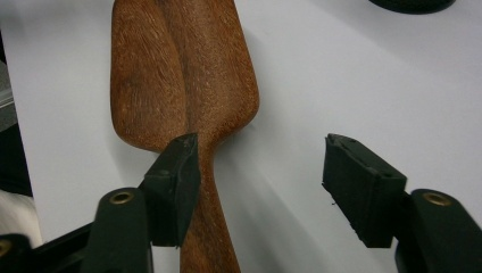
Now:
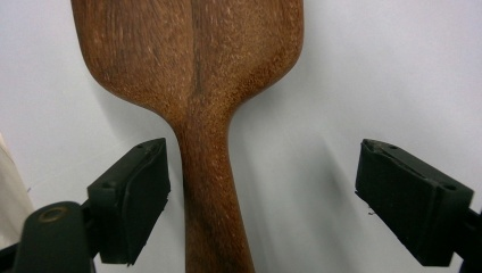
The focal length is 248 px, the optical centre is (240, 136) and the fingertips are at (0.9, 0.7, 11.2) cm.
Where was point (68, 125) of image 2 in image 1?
[88, 184]
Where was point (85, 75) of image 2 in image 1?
[107, 145]
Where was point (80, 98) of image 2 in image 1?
[100, 163]
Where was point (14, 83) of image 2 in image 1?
[51, 157]
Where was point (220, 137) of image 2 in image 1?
[206, 162]
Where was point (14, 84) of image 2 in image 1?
[51, 158]
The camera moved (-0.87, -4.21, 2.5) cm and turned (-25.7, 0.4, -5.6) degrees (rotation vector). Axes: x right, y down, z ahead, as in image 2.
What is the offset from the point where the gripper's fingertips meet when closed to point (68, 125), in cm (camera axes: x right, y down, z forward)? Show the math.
Same point in image 1: (88, 184)
Lens distortion: small
Corrected for the turn = (88, 184) rotated by (25.7, -0.4, 5.6) degrees = (83, 55)
Parallax in y = 55 − 125 = -70 px
Pixels from centre = 55 − 136 = -81 px
Depth = (focal length × move down − pixels from centre × move ahead) / parallax = (248 × (-4.21) − (-81) × 2.5) / (-70) = (-1044.08 − (-202.5)) / (-70) = -841.58 / (-70) = 12.0 cm
Right of the camera = (x − centre x) × depth / focal length = (68 − 240) × 12.0 / 248 = -8.3 cm
Down from the camera = (y − centre y) × depth / focal length = (125 − 136) × 12.0 / 248 = -0.5 cm
From the fingertips = (right, down, depth) − fingertips = (-8.3, -0.5, 12.0) − (0.9, 0.7, 11.2) = (-9.2, -1.2, 0.8) cm
If I closed now, would that point be between the fingertips? no
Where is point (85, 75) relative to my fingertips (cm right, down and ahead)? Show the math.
Same point in image 1: (107, 145)
Lens distortion: small
Corrected for the turn = (107, 145) rotated by (25.7, -0.4, 5.6) degrees = (96, 12)
Parallax in y = 12 − 75 = -63 px
Pixels from centre = 12 − 136 = -124 px
Depth = (focal length × move down − pixels from centre × move ahead) / parallax = (248 × (-4.21) − (-124) × 2.5) / (-63) = (-1044.08 − (-310)) / (-63) = -734.08 / (-63) = 11.7 cm
Right of the camera = (x − centre x) × depth / focal length = (85 − 240) × 11.7 / 248 = -7.3 cm
Down from the camera = (y − centre y) × depth / focal length = (75 − 136) × 11.7 / 248 = -2.9 cm
From the fingertips = (right, down, depth) − fingertips = (-7.3, -2.9, 11.7) − (0.9, 0.7, 11.2) = (-8.2, -3.6, 0.5) cm
If I closed now, would that point be between the fingertips? no
